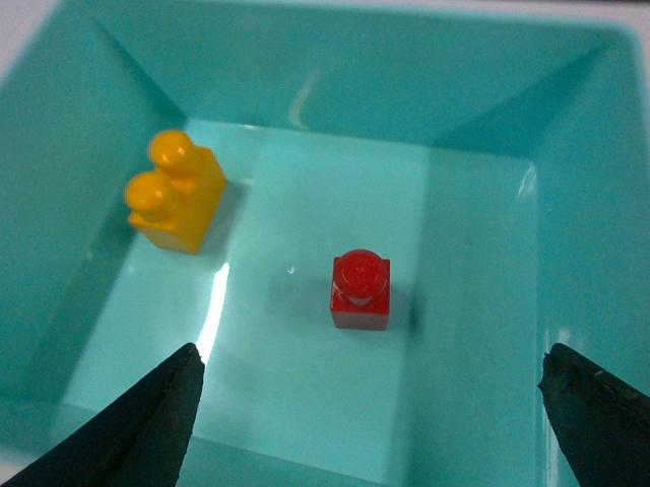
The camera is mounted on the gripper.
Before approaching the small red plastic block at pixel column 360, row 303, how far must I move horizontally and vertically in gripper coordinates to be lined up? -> 0.005 m right, 0.060 m down
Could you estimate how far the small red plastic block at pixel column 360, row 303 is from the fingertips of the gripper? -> 0.114 m
